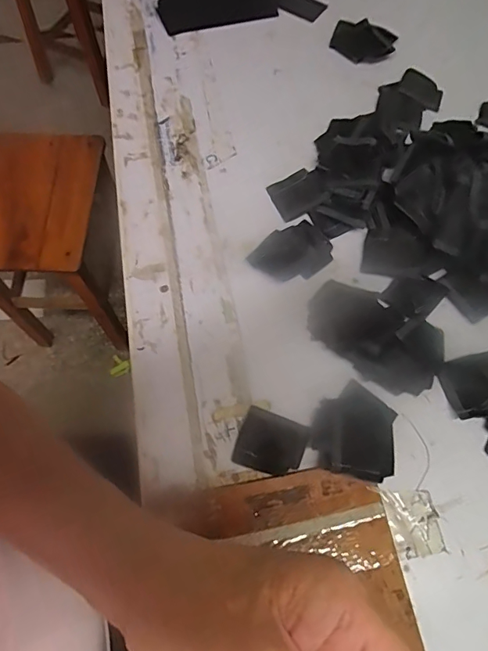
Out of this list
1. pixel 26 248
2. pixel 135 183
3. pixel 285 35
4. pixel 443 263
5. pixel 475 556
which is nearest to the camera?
pixel 475 556

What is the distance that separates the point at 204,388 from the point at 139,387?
0.06 meters

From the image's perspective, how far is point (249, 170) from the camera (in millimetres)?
477

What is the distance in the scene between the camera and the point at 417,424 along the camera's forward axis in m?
0.37

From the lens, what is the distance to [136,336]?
0.40 metres

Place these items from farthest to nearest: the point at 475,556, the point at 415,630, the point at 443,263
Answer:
the point at 443,263 > the point at 475,556 > the point at 415,630

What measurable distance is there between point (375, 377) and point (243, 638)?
10.97 inches

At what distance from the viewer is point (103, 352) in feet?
3.95

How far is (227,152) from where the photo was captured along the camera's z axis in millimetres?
493

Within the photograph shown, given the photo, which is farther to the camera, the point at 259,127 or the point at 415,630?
the point at 259,127

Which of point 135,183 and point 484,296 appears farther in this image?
point 135,183

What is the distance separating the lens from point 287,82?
538 mm

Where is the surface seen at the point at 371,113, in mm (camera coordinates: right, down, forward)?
(147, -243, 507)

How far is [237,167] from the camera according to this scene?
19.08 inches

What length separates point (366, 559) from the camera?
321 millimetres

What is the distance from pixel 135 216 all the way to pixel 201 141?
0.12 meters

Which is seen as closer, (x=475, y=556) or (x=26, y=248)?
(x=475, y=556)

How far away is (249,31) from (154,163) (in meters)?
0.26

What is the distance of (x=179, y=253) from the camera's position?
43.8cm

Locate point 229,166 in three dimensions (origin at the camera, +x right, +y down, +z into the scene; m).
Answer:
(-0.016, -0.175, 0.486)

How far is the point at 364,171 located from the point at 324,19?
29.4 centimetres

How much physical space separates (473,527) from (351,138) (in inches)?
15.06

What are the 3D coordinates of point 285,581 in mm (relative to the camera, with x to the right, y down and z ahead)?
(14, 86, 149)
